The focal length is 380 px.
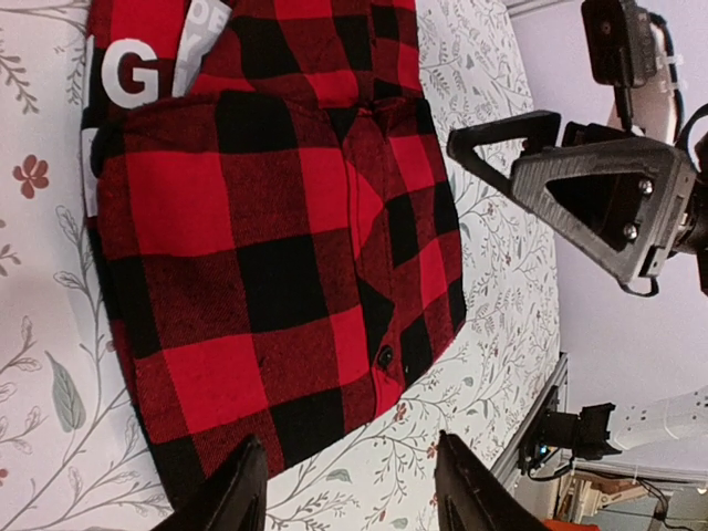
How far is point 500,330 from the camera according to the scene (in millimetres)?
418

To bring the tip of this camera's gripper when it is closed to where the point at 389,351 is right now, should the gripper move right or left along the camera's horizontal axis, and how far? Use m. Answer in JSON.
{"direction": "right", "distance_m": 0.022}

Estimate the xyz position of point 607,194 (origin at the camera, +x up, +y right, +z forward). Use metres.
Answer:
(0.031, 0.120, 0.146)

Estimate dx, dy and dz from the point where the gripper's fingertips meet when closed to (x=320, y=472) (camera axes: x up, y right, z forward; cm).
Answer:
(-8.3, -2.0, 12.0)

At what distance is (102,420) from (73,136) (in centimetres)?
12.2

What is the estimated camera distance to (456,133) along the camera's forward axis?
0.19 meters

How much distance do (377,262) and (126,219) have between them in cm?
12.8

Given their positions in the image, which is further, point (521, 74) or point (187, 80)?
point (521, 74)

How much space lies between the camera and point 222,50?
6.01 inches

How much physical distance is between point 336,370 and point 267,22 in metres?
0.19

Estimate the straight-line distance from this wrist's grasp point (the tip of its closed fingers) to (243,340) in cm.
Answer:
7.7

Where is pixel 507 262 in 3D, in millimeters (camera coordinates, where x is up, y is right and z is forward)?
(-3, 193, 439)

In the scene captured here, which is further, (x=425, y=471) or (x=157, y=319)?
(x=425, y=471)

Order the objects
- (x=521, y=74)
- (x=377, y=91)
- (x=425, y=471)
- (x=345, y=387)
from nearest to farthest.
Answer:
(x=345, y=387) < (x=377, y=91) < (x=425, y=471) < (x=521, y=74)

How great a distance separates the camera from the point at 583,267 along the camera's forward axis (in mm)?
644

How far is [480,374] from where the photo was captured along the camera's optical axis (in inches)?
14.93

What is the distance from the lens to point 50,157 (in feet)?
0.38

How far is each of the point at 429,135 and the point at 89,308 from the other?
25.4 cm

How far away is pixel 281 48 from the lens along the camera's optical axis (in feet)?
0.60

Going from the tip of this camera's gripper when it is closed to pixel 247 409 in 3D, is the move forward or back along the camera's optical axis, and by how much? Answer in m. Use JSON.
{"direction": "forward", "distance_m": 0.062}

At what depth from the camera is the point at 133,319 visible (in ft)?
0.41

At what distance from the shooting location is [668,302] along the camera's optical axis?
0.53 metres

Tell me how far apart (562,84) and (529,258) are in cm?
37.7

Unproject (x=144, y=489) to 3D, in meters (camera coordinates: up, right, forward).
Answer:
(-0.107, -0.097, 0.136)

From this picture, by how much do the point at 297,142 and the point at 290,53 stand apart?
0.07m

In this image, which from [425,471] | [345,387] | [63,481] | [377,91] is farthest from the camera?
[425,471]
